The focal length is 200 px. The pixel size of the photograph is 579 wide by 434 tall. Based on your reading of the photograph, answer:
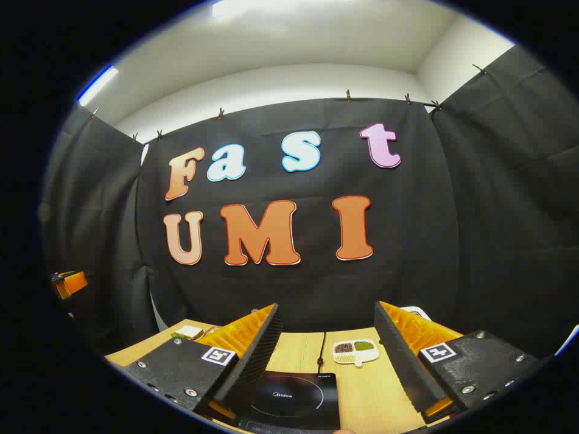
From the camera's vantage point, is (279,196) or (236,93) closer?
(279,196)

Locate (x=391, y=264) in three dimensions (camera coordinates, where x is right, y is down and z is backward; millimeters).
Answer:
(460, 250, -772)

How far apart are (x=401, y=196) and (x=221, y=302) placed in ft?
3.632

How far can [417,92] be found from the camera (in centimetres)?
86.2

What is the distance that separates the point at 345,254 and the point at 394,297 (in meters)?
0.358

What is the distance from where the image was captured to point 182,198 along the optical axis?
985 millimetres

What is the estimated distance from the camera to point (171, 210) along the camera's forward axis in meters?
0.997

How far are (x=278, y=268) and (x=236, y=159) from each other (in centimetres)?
65.1

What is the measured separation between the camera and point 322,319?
80.3 centimetres

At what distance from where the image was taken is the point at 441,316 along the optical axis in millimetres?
667

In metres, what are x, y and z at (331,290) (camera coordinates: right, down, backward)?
(0.181, 0.382, -0.811)

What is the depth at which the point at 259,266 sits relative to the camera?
0.878 meters

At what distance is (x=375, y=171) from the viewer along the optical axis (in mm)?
822

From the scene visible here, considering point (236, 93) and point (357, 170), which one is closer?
point (357, 170)

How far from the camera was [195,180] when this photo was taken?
979 millimetres

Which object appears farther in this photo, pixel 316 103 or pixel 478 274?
pixel 316 103

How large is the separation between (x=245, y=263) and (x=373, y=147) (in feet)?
2.937

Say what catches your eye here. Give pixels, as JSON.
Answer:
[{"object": "cooktop", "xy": [293, 399]}]
